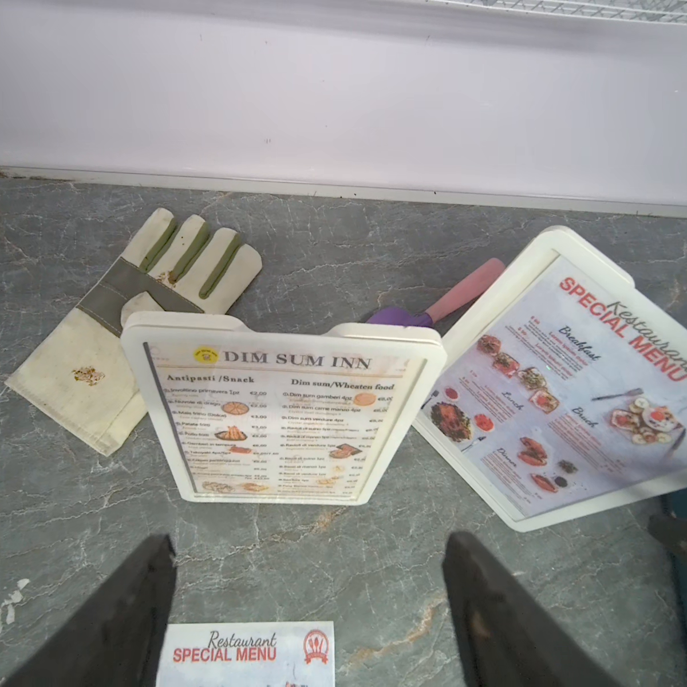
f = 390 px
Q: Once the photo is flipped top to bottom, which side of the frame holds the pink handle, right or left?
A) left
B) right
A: B
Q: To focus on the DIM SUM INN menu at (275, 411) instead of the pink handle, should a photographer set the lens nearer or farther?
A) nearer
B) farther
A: A
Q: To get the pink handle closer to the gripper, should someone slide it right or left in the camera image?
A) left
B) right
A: A
